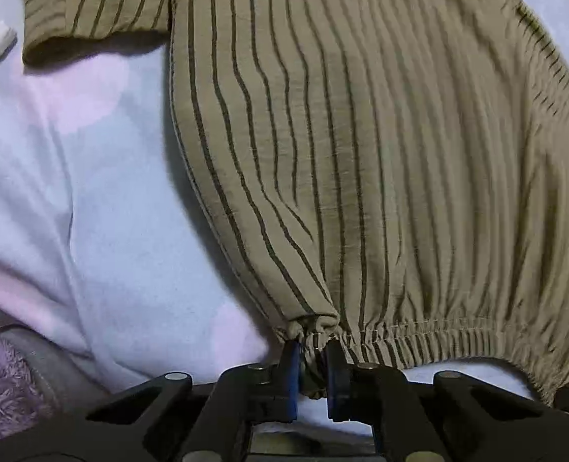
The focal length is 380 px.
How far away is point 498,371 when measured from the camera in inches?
9.31

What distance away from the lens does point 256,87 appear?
0.174m

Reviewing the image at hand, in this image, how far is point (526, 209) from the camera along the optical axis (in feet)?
0.819

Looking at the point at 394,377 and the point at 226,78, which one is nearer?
the point at 394,377

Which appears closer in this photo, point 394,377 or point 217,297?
point 394,377

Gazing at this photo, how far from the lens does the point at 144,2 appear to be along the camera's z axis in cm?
17.1

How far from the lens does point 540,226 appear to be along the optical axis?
0.257m

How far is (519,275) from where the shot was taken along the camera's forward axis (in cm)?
24.4

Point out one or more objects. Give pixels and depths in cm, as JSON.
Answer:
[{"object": "bedsheet", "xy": [59, 205], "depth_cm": 15.4}]

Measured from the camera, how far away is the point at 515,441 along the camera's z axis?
54 millimetres

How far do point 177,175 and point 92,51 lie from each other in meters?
0.090

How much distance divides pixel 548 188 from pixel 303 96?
0.233 meters

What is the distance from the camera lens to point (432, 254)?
20.9 centimetres

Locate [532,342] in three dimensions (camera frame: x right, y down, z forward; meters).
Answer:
(0.199, 0.088, 0.248)

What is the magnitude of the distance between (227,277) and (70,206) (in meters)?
0.083

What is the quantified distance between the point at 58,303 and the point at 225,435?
5.05 inches

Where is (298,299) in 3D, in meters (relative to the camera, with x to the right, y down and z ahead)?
(0.006, 0.028, 0.152)

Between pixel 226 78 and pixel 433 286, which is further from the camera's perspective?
pixel 433 286
